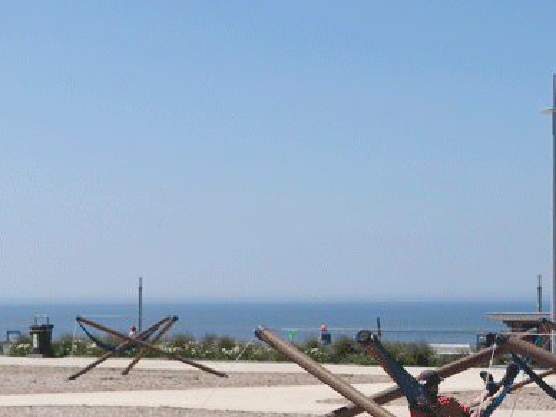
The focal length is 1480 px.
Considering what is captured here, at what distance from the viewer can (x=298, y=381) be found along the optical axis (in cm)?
2670

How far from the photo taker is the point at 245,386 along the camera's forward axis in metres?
25.6

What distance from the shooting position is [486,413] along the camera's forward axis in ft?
31.8

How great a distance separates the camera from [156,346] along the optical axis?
1297 inches

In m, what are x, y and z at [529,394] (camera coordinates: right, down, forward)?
(3.66, 2.74, 21.50)

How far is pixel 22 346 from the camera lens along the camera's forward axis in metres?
40.3

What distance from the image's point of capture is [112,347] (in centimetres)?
3445

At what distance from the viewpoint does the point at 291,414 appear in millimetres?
18804

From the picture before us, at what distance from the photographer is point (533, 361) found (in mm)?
8662

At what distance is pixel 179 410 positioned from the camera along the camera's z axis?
1998cm
